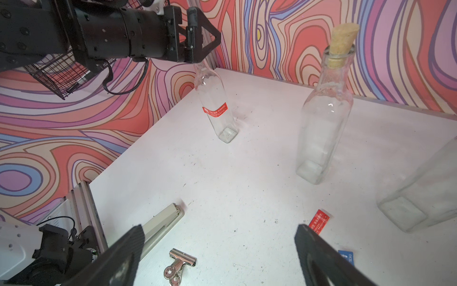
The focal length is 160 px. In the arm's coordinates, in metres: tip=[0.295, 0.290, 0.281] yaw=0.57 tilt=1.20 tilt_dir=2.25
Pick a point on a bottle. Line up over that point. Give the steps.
Bottle: pixel (326, 109)
Going straight down, the gripper lands at: (261, 275)
Offset right in the picture ≈ 0.128 m
Offset up in the picture ≈ 0.152 m
Picture right, in the arm's axes = (cos(yaw), sin(yaw)) = (cos(0.57), sin(0.57)) = (0.842, 0.540)
Picture up, in the arm's axes = (-sin(yaw), cos(yaw)) = (-0.540, 0.842)
Move = offset right × picture right + offset up × picture up = 0.128 × (0.842, 0.540) + 0.152 × (-0.540, 0.842) = (0.026, 0.197) m
Target = tip + move = (0.295, 0.290) + (0.026, 0.197) = (0.321, 0.487) m
Length of the move = √(0.026² + 0.197²) = 0.199 m
Lined up already (within 0.02 m)? 0.199 ≥ 0.02, so no
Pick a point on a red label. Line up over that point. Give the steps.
Red label: pixel (216, 113)
Going straight down, the gripper lands at: (261, 275)
Offset right in the picture ≈ -0.056 m
Offset up in the picture ≈ 0.297 m
Picture right, in the arm's axes = (cos(yaw), sin(yaw)) = (cos(0.57), sin(0.57)) = (0.842, 0.540)
Picture up, in the arm's axes = (-sin(yaw), cos(yaw)) = (-0.540, 0.842)
Move = offset right × picture right + offset up × picture up = -0.056 × (0.842, 0.540) + 0.297 × (-0.540, 0.842) = (-0.208, 0.220) m
Target = tip + move = (0.295, 0.290) + (-0.208, 0.220) = (0.087, 0.510) m
Length of the move = √((-0.208)² + 0.220²) = 0.303 m
Lined up already (within 0.02 m)? 0.303 ≥ 0.02, so no
